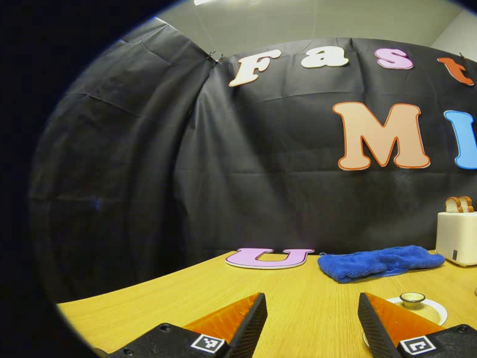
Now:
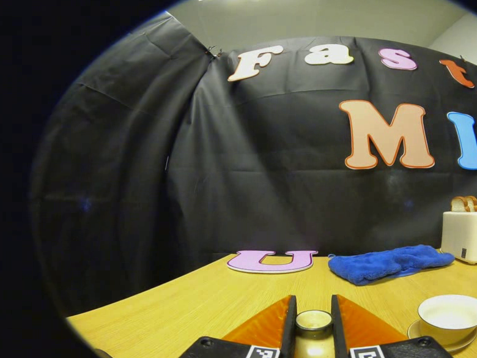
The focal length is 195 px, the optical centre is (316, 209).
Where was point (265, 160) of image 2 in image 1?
[264, 163]
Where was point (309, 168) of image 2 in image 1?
[305, 170]
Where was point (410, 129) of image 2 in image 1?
[404, 129]
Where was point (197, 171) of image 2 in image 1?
[201, 173]
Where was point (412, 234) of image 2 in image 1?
[408, 234]
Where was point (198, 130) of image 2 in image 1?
[201, 134]
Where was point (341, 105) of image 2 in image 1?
[335, 108]
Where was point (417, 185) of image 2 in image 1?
[413, 185]
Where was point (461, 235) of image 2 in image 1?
[453, 237]
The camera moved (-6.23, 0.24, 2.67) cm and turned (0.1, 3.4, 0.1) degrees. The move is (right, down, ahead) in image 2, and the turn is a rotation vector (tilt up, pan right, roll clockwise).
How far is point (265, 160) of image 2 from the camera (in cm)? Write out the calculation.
Match in image 1: (264, 163)
Lens distortion: too large to triangulate
Depth ~ 76.0 cm
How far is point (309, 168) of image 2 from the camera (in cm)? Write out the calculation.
Match in image 1: (305, 170)
Lens distortion: too large to triangulate
Depth ~ 74.3 cm
